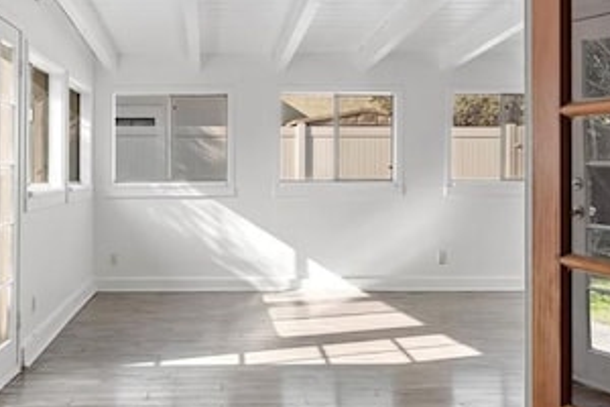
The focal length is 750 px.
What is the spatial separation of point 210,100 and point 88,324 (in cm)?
280

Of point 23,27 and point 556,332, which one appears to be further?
point 23,27

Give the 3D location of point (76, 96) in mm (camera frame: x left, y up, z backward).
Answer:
(2165, 1009, -6849)

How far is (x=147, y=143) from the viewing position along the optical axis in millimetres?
7436

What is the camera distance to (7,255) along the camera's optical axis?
3.98m

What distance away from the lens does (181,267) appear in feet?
24.1

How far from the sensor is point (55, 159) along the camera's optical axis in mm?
5718

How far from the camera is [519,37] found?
6.88 m

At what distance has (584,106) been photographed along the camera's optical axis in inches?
66.1

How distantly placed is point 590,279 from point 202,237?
589cm

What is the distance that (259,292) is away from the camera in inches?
288

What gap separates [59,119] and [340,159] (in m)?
3.00

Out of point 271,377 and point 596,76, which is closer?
point 596,76

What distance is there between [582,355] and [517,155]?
6205mm

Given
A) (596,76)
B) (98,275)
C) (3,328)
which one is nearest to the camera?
(596,76)

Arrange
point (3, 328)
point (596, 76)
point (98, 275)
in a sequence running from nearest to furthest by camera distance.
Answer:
point (596, 76) → point (3, 328) → point (98, 275)

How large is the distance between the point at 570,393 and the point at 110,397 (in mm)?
2624

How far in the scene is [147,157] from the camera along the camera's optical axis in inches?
293

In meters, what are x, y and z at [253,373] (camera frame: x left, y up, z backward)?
(0.31, -0.97, -4.34)

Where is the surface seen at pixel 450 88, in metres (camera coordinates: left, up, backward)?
(-1.42, 1.15, -7.63)

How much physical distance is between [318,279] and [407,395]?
363 centimetres

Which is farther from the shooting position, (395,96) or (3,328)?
(395,96)

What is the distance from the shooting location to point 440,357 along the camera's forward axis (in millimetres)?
4829
